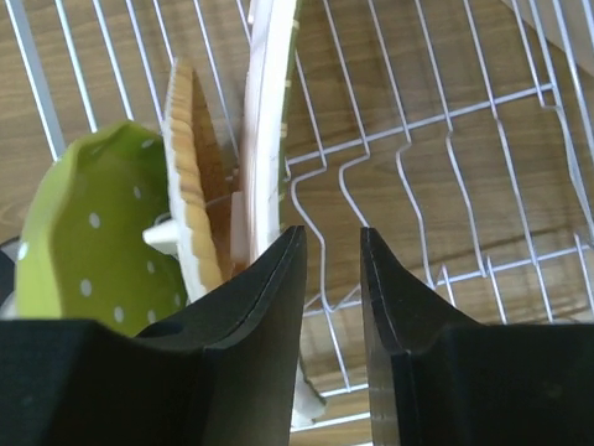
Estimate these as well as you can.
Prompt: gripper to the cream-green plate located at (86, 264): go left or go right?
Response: left

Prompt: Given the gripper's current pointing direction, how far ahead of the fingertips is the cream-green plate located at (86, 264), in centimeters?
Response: ~2.2 cm

